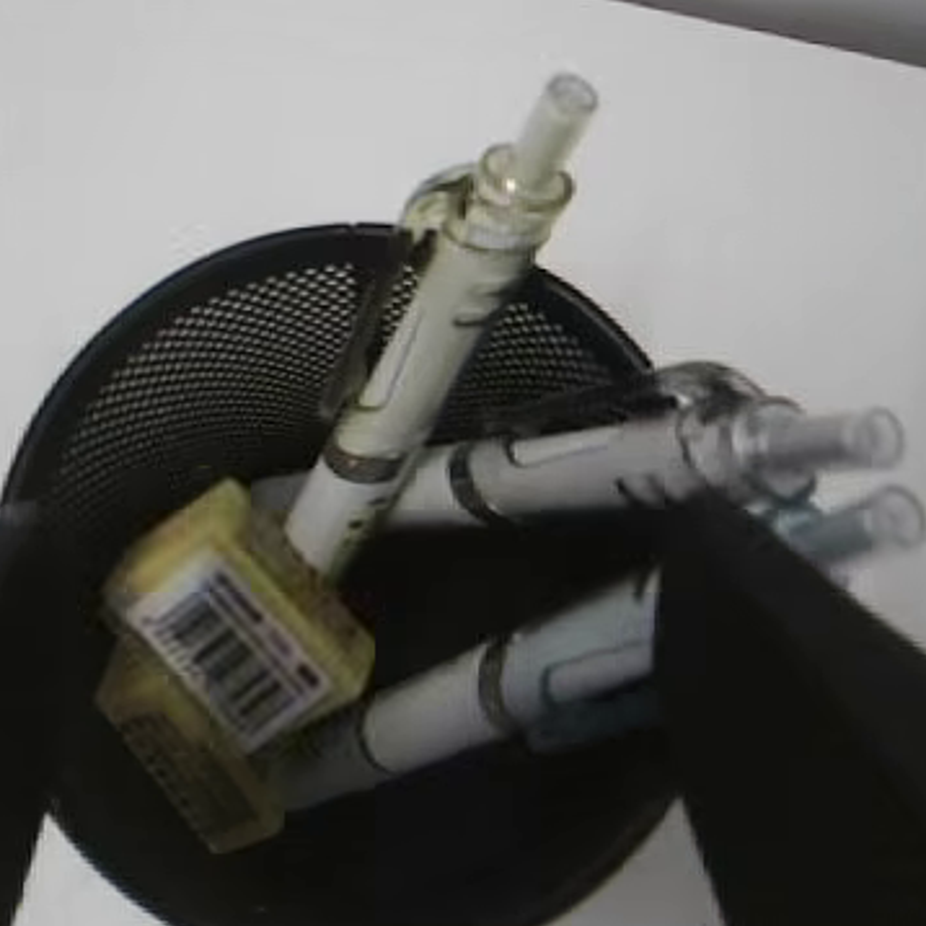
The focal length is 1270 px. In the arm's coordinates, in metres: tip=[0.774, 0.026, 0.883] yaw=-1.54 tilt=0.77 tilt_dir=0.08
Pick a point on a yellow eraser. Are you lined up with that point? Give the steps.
Yellow eraser: pixel (226, 622)
Where the gripper would land, going straight down: (380, 655)
Error right in the picture ~ -0.020 m
Error up in the picture ~ 0.005 m
Picture right, in the arm's axes = (cos(yaw), sin(yaw)) = (cos(-1.54), sin(-1.54)) = (0.031, -1.000)
Picture up, in the arm's axes = (-sin(yaw), cos(yaw)) = (1.000, 0.031)
Move = error right * picture right + error up * picture up = -0.020 * (0.031, -1.000) + 0.005 * (1.000, 0.031) = (0.004, 0.020) m
Target = tip + move = (0.774, 0.026) + (0.004, 0.020) = (0.778, 0.046) m
Length of the move = sqrt(0.004**2 + 0.020**2) = 0.02040 m
Lined up (within 0.02 m)? 0.02040 >= 0.02, so no
